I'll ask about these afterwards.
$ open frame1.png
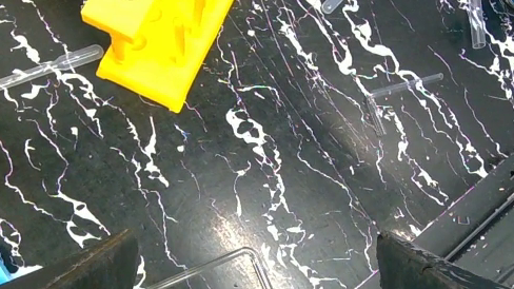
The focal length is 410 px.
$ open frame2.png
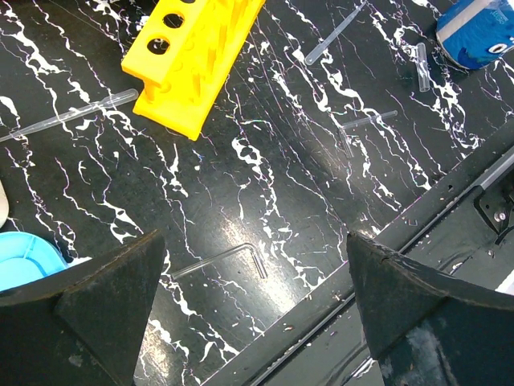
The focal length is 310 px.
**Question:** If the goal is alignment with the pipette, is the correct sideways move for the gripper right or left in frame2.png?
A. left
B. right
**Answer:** A

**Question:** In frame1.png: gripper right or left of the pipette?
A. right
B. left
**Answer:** A

